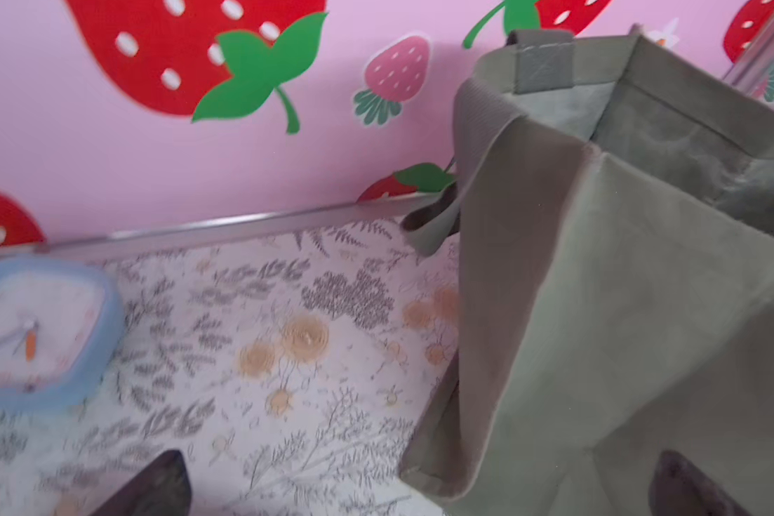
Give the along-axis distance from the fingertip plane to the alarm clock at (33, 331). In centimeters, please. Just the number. 18.2
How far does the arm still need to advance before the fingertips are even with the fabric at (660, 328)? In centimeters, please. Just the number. 11.5
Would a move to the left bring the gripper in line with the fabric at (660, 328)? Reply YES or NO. NO
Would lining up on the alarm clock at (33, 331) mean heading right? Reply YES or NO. NO
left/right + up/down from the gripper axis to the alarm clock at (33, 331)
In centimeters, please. left 26.4 / down 12.7
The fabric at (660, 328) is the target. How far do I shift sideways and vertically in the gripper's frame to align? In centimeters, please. right 11.2 / down 6.7
